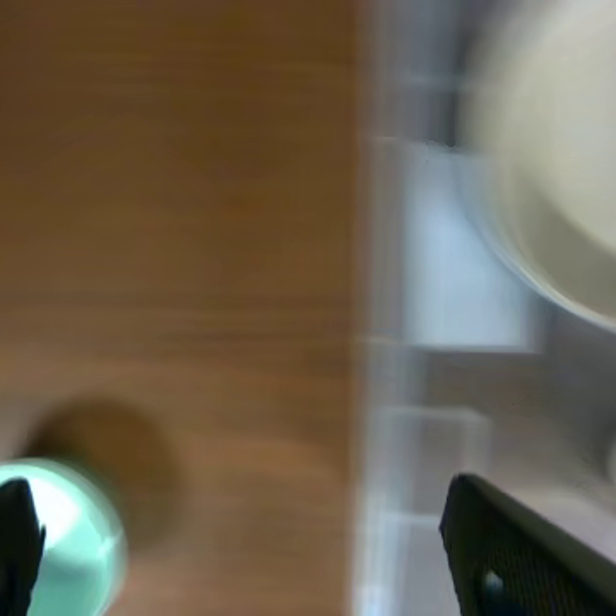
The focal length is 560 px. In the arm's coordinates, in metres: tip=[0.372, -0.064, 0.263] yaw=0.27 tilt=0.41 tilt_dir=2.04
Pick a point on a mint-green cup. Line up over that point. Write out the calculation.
Mint-green cup: pixel (81, 575)
Going straight down, the gripper lands at: (281, 336)
Gap right in the image ≈ -0.138 m
Gap up in the image ≈ -0.169 m
Image right, in the arm's axes = (cos(yaw), sin(yaw)) = (cos(0.27), sin(0.27)) = (0.964, 0.267)
Image up, in the arm's axes = (-sin(yaw), cos(yaw)) = (-0.267, 0.964)
Move = gap right × image right + gap up × image up = -0.138 × (0.964, 0.267) + (-0.169) × (-0.267, 0.964) = (-0.088, -0.200) m
Target = tip + move = (0.372, -0.064) + (-0.088, -0.200) = (0.284, -0.264) m
Distance to move = √((-0.088)² + (-0.200)²) = 0.219 m
Lined up already (within 0.02 m)? 0.219 ≥ 0.02, so no
